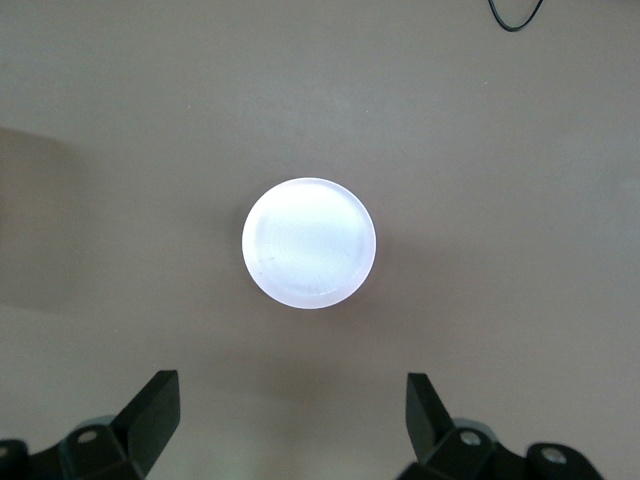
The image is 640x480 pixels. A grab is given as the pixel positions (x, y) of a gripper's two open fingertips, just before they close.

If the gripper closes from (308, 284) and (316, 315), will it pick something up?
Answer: Yes

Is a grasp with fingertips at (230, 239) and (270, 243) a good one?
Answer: Yes

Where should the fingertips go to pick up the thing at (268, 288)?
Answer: [[352, 254], [378, 261]]

